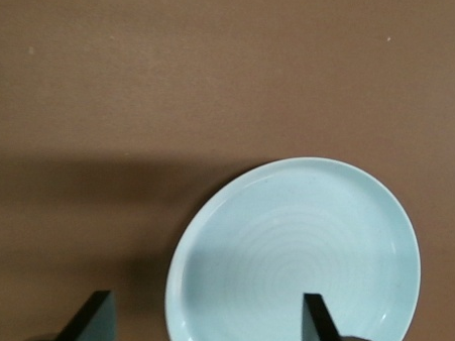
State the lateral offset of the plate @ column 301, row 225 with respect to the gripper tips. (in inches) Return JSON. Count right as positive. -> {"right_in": 2}
